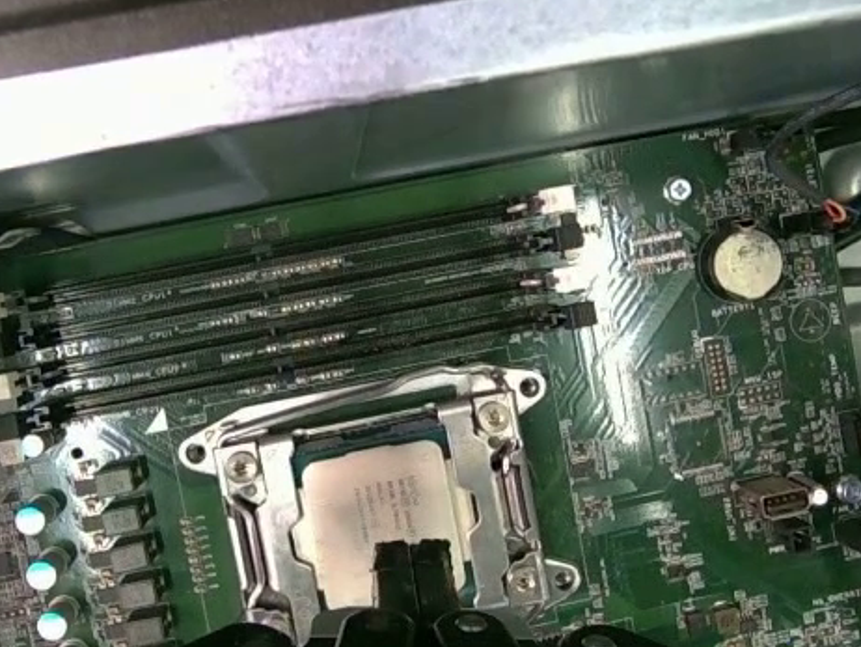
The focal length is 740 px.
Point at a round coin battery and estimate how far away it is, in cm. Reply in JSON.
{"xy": [742, 263], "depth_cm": 20.7}
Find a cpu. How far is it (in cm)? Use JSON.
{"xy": [366, 506], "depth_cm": 20.0}
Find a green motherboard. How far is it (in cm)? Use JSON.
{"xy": [668, 386], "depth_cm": 21.2}
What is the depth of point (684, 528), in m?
0.21
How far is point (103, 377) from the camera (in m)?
0.20
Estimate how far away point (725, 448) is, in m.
0.21
